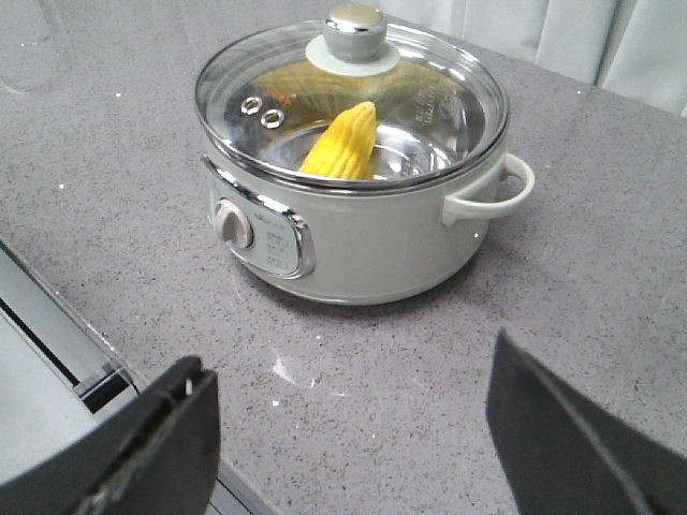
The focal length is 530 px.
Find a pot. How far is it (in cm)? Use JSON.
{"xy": [378, 240], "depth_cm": 36.1}
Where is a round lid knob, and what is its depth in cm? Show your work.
Pixel: (354, 31)
Opposite edges: (323, 32), (385, 32)
Span in the image = 385 - 323 = 62 px
Physical span ≈ 4.3 cm
Distance from the camera = focal length * physical span / span in the image = 530 * 4.3 / 62 = 36.8 cm
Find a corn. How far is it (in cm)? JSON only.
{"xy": [341, 150], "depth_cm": 43.7}
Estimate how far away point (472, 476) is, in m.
0.34
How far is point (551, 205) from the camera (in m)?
0.53
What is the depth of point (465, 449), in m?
0.36
